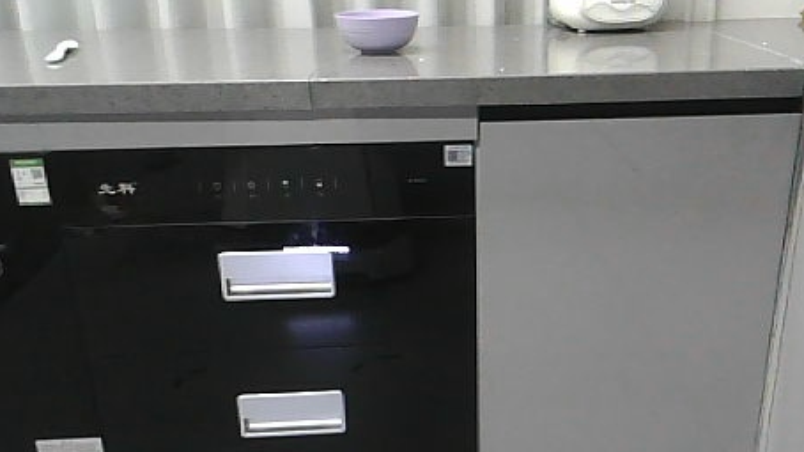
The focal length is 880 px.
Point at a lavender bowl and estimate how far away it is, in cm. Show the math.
Pixel: (379, 29)
Edges: (340, 31), (413, 31)
Apparent span = 413 - 340 = 73 px
Actual span ≈ 11.2 cm
Depth = focal length * actual span / apparent span = 880 * 11.2 / 73 = 135.0 cm
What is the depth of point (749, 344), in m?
1.389
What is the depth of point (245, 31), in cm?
167.1
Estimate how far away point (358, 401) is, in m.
1.391
